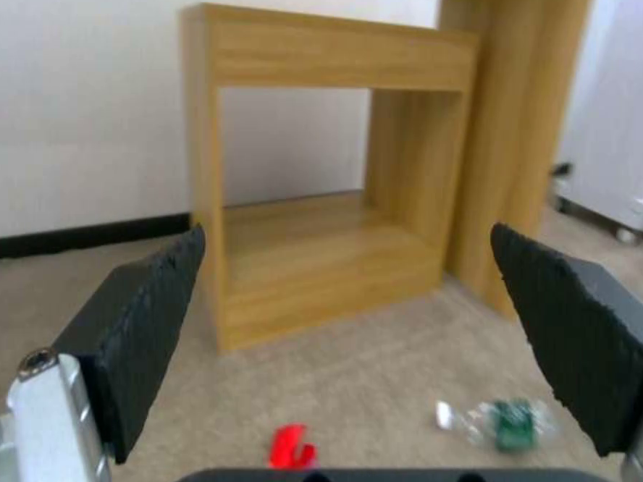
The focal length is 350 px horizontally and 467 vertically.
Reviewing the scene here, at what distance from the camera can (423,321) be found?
32.41 inches

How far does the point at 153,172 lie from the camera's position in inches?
40.04

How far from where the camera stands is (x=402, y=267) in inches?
33.87

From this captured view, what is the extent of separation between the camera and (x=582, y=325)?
83 mm

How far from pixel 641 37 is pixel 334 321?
1240 mm

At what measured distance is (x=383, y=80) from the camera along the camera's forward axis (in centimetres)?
69.2

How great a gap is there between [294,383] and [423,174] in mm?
525

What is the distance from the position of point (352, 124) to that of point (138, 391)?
4.033 feet

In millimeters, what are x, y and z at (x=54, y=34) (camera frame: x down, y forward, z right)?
(-375, 837, -645)

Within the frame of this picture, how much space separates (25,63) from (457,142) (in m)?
1.031

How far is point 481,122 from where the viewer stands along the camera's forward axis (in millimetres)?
842

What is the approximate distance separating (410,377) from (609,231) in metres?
1.150

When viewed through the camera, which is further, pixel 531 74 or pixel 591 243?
pixel 591 243

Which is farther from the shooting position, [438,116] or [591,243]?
[591,243]

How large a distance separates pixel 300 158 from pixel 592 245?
1042mm

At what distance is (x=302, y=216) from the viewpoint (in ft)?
3.353

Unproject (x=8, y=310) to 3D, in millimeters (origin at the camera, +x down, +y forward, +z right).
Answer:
(117, 772, -696)

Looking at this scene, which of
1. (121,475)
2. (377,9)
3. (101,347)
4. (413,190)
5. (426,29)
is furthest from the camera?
(377,9)

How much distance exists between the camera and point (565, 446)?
0.582m

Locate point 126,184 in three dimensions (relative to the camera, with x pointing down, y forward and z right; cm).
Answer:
(-12.0, 99.3, -55.6)

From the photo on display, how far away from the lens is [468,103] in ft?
2.595

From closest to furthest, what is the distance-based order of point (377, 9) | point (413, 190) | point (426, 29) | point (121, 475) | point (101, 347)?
1. point (101, 347)
2. point (121, 475)
3. point (426, 29)
4. point (413, 190)
5. point (377, 9)
